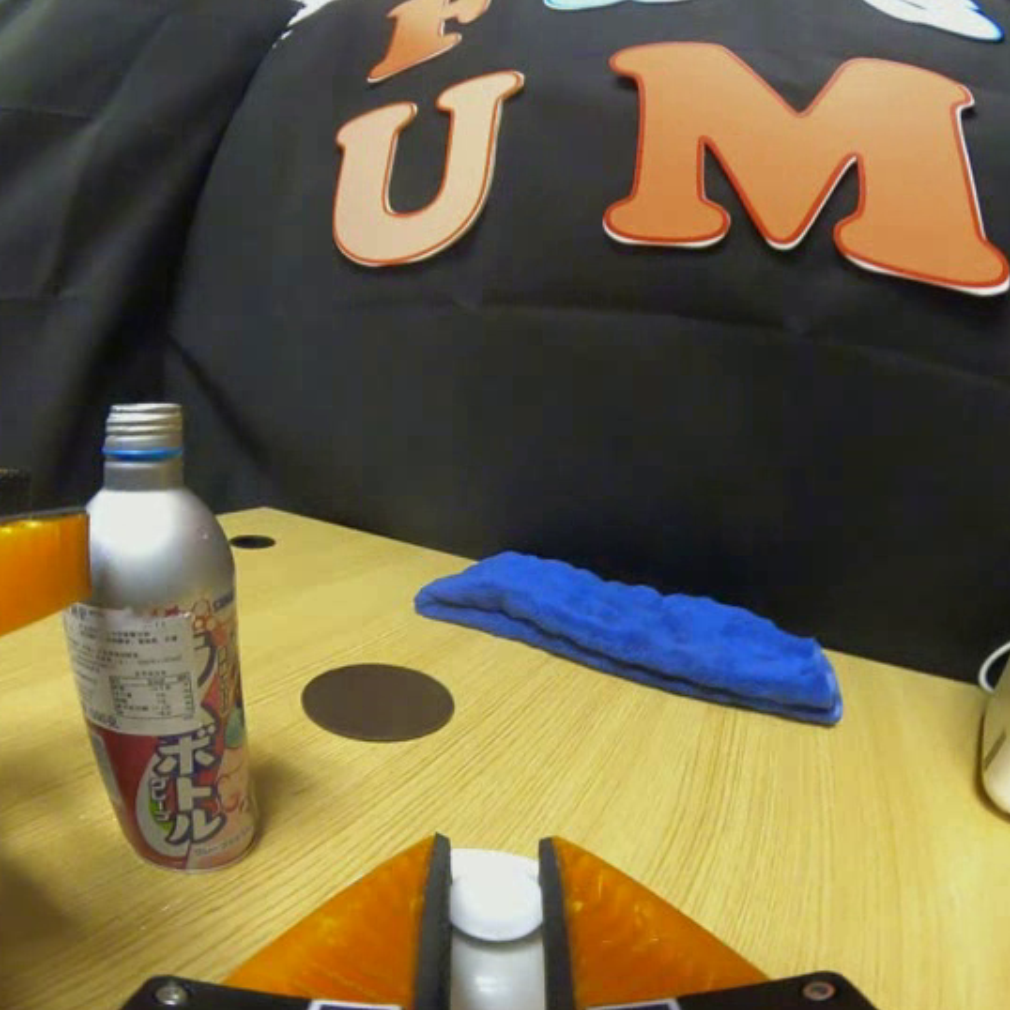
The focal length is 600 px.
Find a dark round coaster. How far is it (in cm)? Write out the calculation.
Location: (370, 699)
Opposite edges: (303, 702), (453, 702)
Size in the image = 453 − 303 = 150 px
Actual size ≈ 9.7 cm
Depth = focal length × actual size / size in the image = 600 × 9.7 / 150 = 38.8 cm
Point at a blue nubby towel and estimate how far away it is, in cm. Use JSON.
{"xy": [686, 642], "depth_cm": 46.1}
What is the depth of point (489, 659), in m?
0.452
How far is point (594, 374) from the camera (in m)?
0.541
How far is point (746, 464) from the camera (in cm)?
49.0
